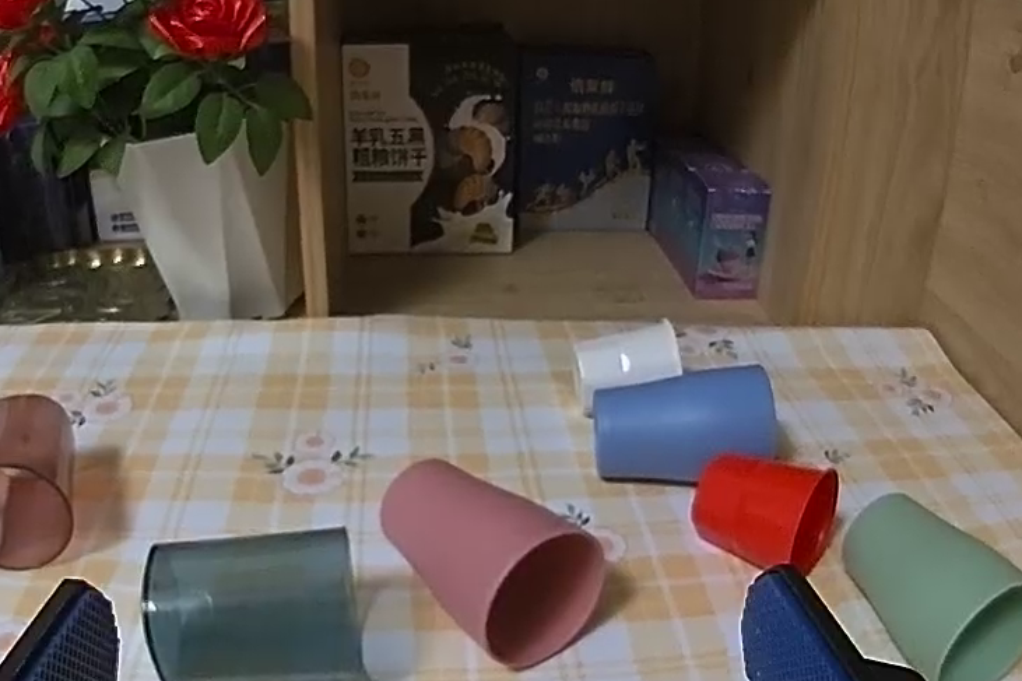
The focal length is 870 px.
Right or left: which direction should I push the red cup near (766, 511) to close its gap with the photo's centre line?
(1) left
(2) right
1
Would pushing the blue cup near (673, 428) toward the green cup near (961, 611) send it rightward in this image?
(1) yes
(2) no
1
To stop the blue cup near (673, 428) from being pushed sideways into the grey-green cup near (262, 611), which side of the blue cup near (673, 428) should a stopper go on, right or left, as the camera sees it?
(1) right
(2) left
2
For a time-of-flight sensor at the lens, would the blue cup near (673, 428) or the green cup near (961, 611) return its echo later? Pick the blue cup near (673, 428) or the green cup near (961, 611).
(1) the green cup
(2) the blue cup
2
In a Cartesian frame with y pointing up over the image, would subtracting the y of the blue cup near (673, 428) from the y of the green cup near (961, 611) give a negative or positive number?
(1) positive
(2) negative
2
If the red cup near (766, 511) were stacked directly on top of the green cup near (961, 611), which way would the red cup near (766, 511) have to shift sideways in the image: right or left?
(1) right
(2) left
1
